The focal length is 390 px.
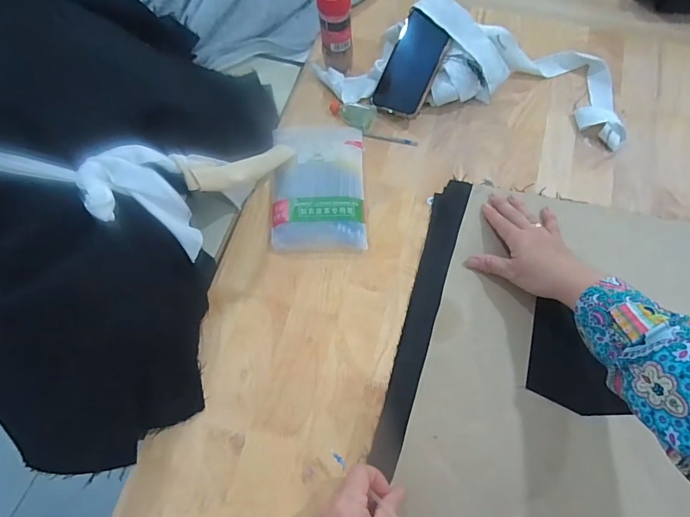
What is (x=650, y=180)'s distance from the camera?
0.49m

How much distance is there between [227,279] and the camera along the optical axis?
0.47m

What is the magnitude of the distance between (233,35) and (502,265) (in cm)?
48.6

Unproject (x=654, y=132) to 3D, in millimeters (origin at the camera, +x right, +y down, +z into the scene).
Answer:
(419, -169, 523)

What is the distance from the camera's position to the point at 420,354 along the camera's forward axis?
0.42m

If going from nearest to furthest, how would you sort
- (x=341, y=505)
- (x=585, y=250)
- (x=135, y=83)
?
(x=341, y=505) → (x=135, y=83) → (x=585, y=250)

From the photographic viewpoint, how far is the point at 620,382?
1.030ft

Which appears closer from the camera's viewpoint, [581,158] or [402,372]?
[402,372]

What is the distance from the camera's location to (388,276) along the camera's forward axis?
1.513ft

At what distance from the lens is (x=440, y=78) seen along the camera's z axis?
534mm

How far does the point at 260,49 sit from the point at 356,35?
141mm

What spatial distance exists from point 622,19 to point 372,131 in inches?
17.56

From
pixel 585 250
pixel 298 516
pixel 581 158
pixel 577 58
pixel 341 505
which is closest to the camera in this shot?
pixel 341 505

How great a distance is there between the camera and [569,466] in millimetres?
361

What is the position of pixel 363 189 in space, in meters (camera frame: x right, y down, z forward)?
(0.024, -0.085, 0.508)

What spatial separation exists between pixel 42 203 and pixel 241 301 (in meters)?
0.20

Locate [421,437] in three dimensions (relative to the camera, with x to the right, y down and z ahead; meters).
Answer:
(0.078, 0.183, 0.382)

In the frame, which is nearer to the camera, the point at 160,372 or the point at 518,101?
the point at 160,372

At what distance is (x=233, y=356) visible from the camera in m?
0.43

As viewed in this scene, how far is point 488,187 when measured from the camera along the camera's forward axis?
19.70 inches

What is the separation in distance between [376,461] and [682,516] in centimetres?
29.3

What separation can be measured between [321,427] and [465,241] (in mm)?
269
